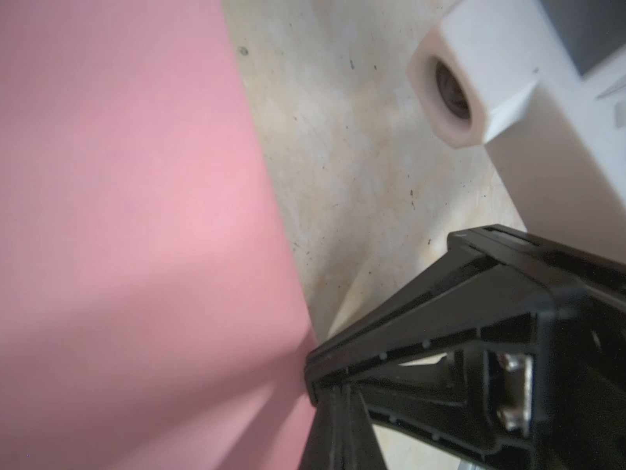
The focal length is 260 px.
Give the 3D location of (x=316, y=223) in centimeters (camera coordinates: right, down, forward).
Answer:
(0.2, -0.4, 11.0)

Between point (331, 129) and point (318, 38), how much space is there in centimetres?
3.4

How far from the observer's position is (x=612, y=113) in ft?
0.196

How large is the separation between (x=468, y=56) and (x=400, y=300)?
69 mm

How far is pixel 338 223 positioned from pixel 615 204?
0.283ft

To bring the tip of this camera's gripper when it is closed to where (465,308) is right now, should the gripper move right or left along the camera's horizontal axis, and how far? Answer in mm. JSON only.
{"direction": "right", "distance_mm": 38}

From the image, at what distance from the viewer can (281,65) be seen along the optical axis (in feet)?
0.329

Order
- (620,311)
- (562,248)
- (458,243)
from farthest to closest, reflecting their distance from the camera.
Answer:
(458,243), (562,248), (620,311)

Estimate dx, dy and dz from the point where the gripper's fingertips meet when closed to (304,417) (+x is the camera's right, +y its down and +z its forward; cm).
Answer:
(-1.0, 1.0, 0.5)

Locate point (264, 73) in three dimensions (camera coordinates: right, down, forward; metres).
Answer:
(-0.016, -0.052, 0.095)

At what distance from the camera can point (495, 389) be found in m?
0.079

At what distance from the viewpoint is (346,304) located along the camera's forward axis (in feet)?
0.396

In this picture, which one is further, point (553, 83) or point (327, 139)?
point (327, 139)

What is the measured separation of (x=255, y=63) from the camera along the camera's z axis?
0.303 feet

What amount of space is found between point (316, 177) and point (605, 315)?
97 mm

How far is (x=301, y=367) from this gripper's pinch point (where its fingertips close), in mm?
15

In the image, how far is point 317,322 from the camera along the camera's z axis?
0.109 metres

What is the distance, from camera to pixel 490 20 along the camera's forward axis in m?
0.060

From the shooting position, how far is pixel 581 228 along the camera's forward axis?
0.075 m

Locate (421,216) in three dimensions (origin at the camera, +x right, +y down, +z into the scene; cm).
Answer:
(7.2, -1.1, 16.9)

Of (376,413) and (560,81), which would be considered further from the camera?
(376,413)

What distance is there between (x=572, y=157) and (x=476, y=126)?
25 millimetres

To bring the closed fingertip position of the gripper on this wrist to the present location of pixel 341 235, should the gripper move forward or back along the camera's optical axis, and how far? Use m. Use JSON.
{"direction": "forward", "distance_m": 0.027}

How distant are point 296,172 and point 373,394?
0.084m

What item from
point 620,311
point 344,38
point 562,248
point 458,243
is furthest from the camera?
point 344,38

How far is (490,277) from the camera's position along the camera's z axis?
0.078 metres

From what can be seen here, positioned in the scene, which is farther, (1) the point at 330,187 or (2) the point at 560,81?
(1) the point at 330,187
